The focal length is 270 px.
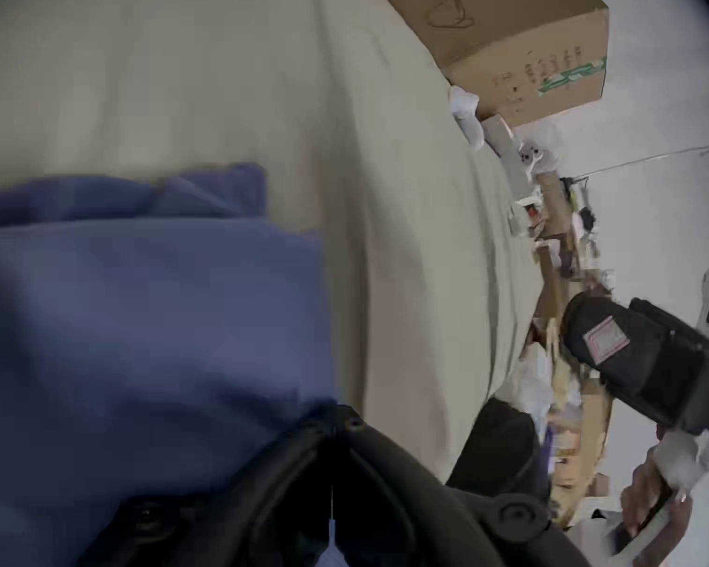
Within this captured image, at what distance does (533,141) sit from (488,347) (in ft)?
3.833

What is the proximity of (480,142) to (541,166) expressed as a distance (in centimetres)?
90.3

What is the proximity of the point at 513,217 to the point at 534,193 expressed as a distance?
1.062ft

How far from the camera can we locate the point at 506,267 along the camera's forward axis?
1.172ft

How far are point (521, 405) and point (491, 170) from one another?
0.452 meters

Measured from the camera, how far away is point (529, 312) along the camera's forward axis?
0.480 metres

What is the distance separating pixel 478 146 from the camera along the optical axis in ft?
1.213

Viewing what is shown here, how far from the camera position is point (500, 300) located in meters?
0.290

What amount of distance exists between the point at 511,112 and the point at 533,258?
487 mm

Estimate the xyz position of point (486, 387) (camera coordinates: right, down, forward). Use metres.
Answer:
(0.142, 0.107, 0.248)

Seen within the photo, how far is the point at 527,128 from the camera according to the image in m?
0.839

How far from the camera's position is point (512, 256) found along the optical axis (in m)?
0.426

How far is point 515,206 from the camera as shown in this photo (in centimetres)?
65.7

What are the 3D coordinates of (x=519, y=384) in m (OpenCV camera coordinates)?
(0.333, 0.194, 0.444)

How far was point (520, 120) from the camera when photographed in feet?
2.374

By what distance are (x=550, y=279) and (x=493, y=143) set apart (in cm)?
49.8

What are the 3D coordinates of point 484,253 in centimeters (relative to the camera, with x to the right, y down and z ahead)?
(14.3, -3.4, 27.4)

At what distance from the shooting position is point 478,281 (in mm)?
249
